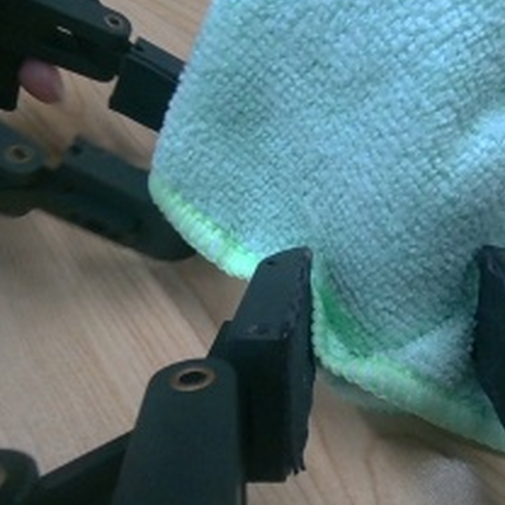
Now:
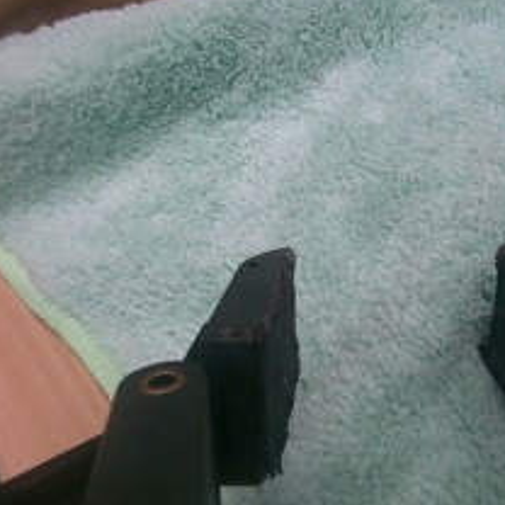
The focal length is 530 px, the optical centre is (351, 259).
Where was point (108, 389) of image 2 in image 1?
hidden
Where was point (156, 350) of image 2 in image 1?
hidden
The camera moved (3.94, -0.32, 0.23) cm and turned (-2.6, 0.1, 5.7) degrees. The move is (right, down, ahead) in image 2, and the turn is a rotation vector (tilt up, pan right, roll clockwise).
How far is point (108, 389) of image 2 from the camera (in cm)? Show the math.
Same point in image 1: hidden, so can't triangulate
Estimated depth ≈ 11.5 cm
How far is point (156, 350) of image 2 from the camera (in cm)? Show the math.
Same point in image 1: hidden, so can't triangulate
Estimated depth ≈ 11.4 cm
